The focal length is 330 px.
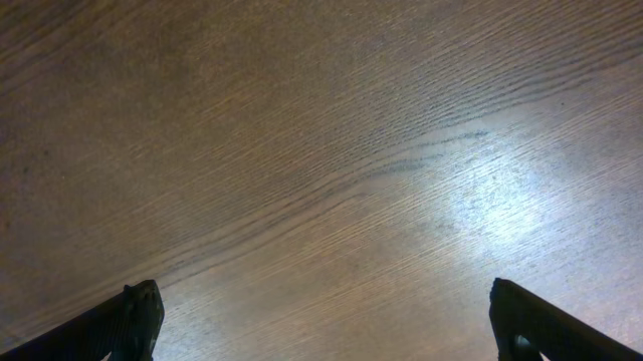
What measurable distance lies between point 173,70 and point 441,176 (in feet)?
0.643

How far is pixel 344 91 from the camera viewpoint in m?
0.212

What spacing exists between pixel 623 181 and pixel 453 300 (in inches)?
6.38

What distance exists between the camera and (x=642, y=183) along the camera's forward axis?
254 mm

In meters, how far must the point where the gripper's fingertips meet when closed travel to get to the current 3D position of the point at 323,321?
0.207

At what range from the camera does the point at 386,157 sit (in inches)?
9.10

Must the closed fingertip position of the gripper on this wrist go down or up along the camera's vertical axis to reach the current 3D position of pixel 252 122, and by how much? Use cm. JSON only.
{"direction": "up", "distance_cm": 7.2}

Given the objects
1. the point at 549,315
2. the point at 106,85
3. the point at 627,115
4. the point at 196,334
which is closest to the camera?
the point at 549,315

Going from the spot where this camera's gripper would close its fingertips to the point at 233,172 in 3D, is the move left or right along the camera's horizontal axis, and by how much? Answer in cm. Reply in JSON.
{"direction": "left", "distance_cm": 5.9}

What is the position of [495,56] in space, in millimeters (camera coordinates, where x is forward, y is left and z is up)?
(211, -116, 80)

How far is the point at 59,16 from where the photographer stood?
18.6cm

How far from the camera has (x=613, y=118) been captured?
0.762 feet

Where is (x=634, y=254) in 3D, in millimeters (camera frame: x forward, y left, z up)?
(279, -272, -65)

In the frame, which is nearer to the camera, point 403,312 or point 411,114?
point 411,114

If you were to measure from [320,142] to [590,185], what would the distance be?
214 millimetres

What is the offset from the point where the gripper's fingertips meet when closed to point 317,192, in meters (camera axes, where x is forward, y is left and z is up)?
(0.142, 0.000, 0.026)

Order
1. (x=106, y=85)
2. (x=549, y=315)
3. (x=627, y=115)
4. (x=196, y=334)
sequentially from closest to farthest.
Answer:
(x=549, y=315), (x=106, y=85), (x=627, y=115), (x=196, y=334)

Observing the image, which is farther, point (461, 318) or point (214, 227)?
point (461, 318)

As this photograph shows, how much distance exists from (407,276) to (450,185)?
0.085m

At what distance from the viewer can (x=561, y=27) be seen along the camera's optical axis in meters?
0.207

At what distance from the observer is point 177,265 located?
25.1cm

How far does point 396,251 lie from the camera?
0.260m

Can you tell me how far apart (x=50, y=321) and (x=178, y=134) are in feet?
0.647

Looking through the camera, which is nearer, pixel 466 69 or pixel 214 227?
pixel 466 69

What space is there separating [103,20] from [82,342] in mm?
192

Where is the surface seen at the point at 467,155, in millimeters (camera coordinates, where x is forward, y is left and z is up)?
(235, -108, 17)

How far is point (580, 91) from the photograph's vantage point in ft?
0.733
